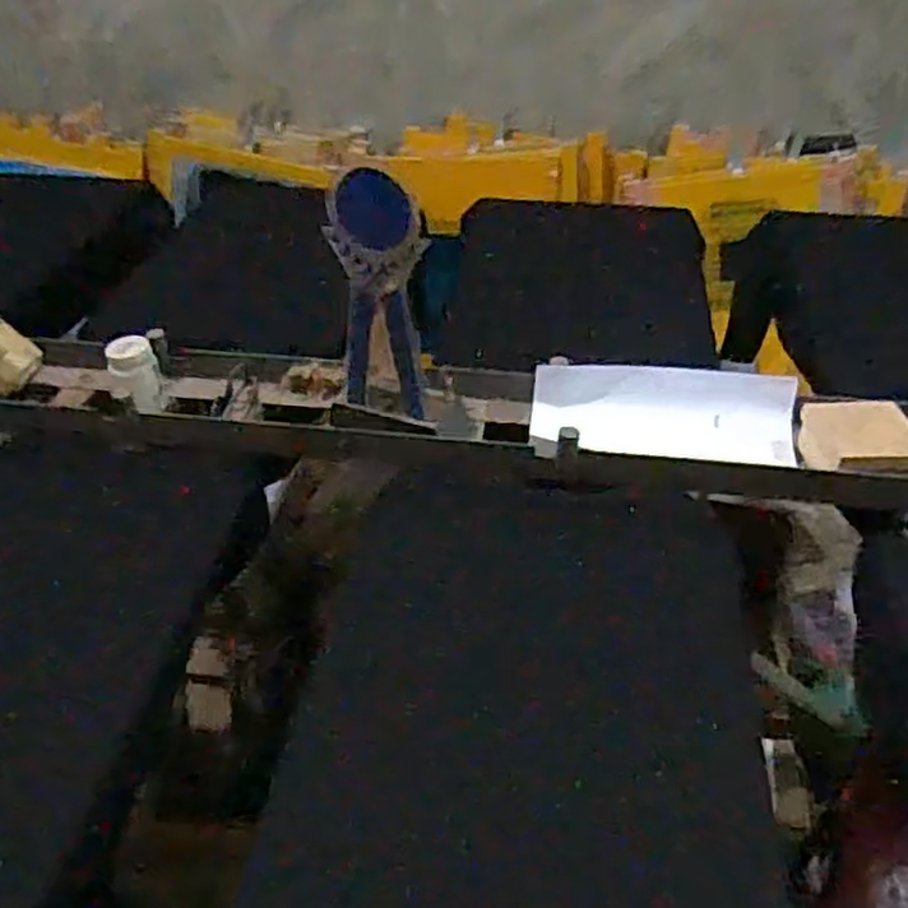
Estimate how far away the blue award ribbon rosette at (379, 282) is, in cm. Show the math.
Endpoints: (366, 167), (364, 405)
Actual span ≈ 27.3 cm
Apparent span = √((366 − 364)² + (405 − 167)²) = 238 px
Focal length ≈ 860 px
Distance from the camera = focal length × actual span ÷ apparent span = 860 × 27.3 ÷ 238 = 98.6 cm
